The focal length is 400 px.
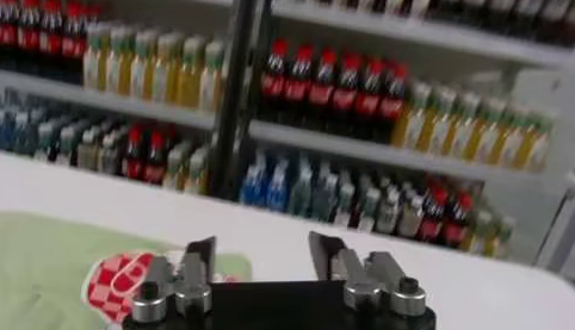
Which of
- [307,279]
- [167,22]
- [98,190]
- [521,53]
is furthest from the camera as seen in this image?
[167,22]

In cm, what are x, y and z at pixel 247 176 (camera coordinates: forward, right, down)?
(122.9, -12.7, 3.7)

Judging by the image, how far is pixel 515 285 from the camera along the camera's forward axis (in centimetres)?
45.8

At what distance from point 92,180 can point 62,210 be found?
0.077 m

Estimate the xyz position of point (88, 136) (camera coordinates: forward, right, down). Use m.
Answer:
(1.219, -0.638, -0.092)

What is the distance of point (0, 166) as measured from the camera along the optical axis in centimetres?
45.5

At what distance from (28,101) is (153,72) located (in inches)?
23.58

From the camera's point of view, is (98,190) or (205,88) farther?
(205,88)

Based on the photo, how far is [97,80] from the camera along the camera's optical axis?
1167 mm

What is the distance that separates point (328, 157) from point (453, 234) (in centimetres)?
46.9

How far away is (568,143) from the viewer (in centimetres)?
117.0

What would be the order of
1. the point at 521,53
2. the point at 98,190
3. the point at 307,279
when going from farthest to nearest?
1. the point at 521,53
2. the point at 98,190
3. the point at 307,279

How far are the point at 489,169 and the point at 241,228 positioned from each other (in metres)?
0.992

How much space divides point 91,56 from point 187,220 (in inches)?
37.13

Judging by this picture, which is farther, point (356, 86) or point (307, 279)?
point (356, 86)

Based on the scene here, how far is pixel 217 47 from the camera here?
1.169 m

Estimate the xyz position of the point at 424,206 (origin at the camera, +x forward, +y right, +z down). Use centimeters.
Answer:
(126.7, 42.1, 13.0)

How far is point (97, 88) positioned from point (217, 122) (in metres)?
0.415

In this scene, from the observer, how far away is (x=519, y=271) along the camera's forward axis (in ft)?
1.603

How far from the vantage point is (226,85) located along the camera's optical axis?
3.487 ft

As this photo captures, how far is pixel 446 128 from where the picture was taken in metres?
1.197

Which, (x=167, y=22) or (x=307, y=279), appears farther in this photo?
(x=167, y=22)

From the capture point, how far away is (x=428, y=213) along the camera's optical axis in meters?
1.252
